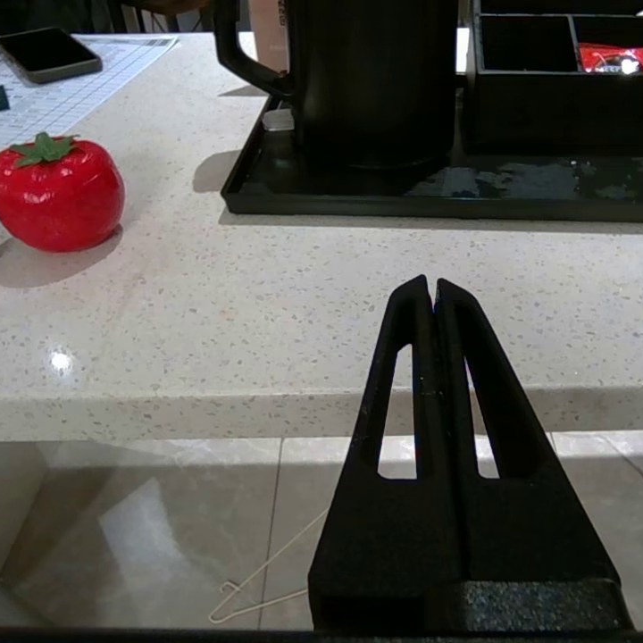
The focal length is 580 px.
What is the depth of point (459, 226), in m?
0.42
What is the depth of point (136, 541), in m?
1.22
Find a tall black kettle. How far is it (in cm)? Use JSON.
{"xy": [367, 87], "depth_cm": 42.5}
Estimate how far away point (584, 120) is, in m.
0.47
